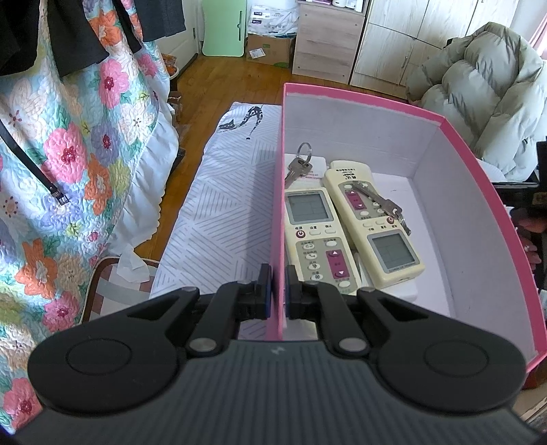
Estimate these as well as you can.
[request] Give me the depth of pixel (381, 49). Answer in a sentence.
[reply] The camera is separated from pixel (381, 49) by 57.9 in.
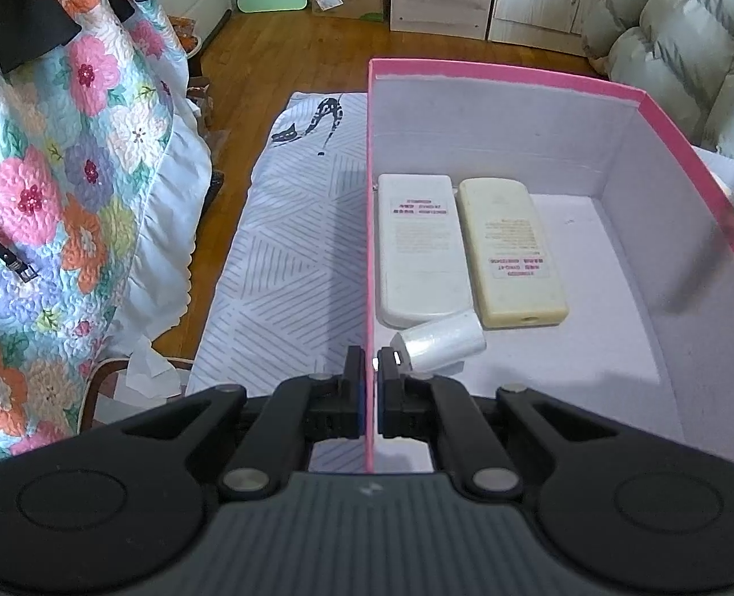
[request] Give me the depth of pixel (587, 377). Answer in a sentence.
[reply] The camera is separated from pixel (587, 377) by 9.2 in.
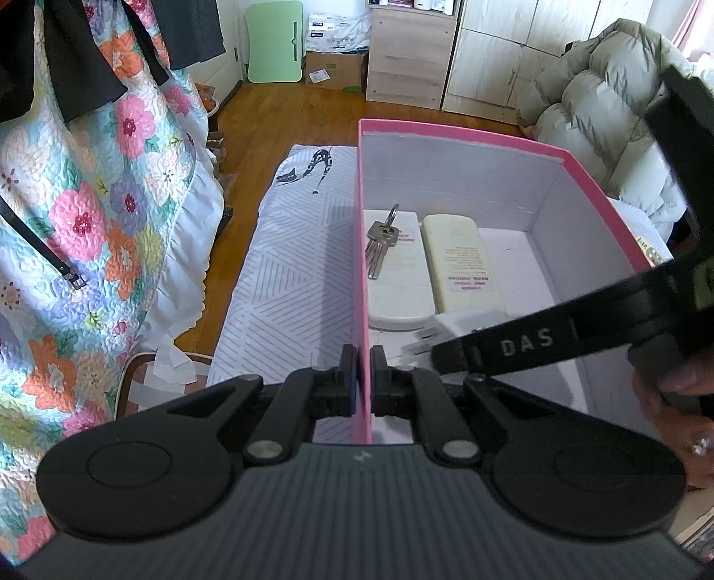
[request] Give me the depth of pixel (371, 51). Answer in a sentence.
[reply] The camera is separated from pixel (371, 51) by 60.9 in.
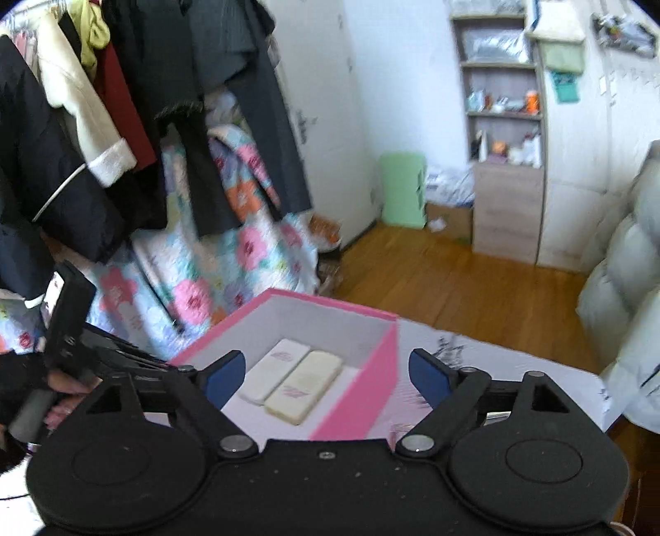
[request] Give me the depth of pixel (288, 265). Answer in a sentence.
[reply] The camera is separated from pixel (288, 265) by 49.0 in.
